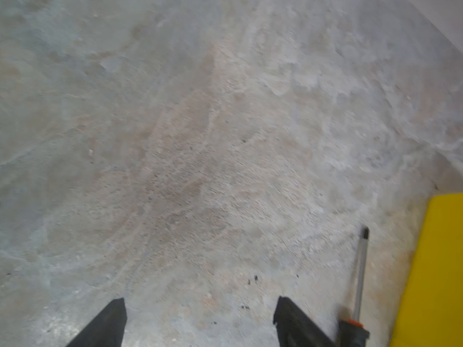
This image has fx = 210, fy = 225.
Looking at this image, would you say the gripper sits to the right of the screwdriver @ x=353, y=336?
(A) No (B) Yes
A
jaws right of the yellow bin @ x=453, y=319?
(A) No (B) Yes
A
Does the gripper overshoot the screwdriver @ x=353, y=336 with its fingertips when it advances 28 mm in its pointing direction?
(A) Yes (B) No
B
